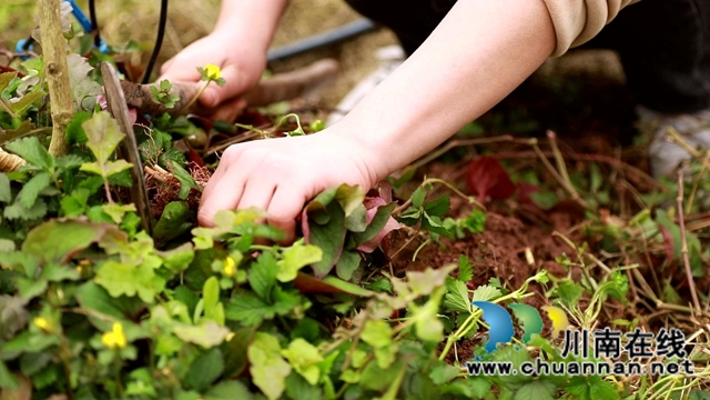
In the comparison between the wooden tool handle @ (252, 97) and the shoe @ (369, 81), the closer to the camera is the wooden tool handle.
The z-distance from the camera to point (363, 118) is 598 mm.
How much farther point (234, 49) is than point (322, 312) from the camera: 186 mm.
Point (63, 149) is at a depth of 557 mm.
